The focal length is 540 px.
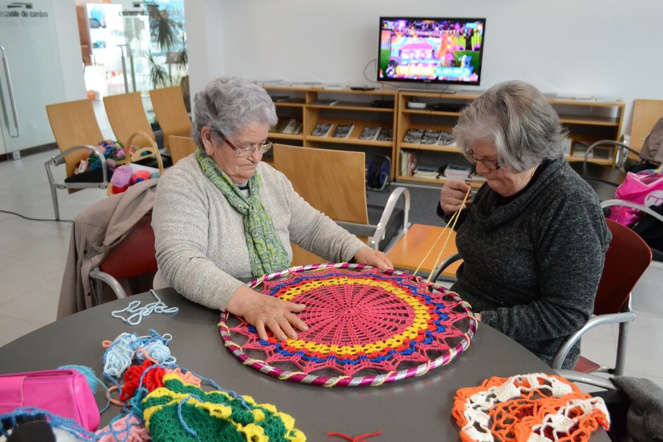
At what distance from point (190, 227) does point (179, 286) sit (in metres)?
0.19

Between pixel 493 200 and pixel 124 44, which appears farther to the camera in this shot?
pixel 124 44

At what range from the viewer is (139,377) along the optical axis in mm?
991

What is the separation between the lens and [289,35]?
18.8ft

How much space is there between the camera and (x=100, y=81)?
7016 mm

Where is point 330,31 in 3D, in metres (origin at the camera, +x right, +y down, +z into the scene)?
(-0.01, -1.97, 5.56)

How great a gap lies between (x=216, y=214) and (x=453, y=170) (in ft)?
13.5

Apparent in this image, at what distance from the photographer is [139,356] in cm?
108

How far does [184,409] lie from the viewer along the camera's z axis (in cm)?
86

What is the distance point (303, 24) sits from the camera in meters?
5.63

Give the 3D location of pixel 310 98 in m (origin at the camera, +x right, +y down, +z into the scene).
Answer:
(-0.22, -1.28, 5.59)

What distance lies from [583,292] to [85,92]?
6989 millimetres

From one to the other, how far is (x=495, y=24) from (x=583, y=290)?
4278 millimetres

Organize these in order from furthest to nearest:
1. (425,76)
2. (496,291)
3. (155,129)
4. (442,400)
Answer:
1. (155,129)
2. (425,76)
3. (496,291)
4. (442,400)

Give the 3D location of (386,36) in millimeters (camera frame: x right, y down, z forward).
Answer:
(528, -1758, 5102)

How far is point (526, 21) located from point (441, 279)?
3166mm

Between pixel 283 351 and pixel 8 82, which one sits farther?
pixel 8 82

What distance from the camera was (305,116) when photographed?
218 inches

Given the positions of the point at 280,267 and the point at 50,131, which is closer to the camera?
the point at 280,267

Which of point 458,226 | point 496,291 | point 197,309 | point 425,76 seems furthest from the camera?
point 425,76

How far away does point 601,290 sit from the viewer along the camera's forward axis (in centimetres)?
169

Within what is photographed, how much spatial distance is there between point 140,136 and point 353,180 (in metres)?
2.84

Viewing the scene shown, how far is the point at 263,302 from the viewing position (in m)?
1.25
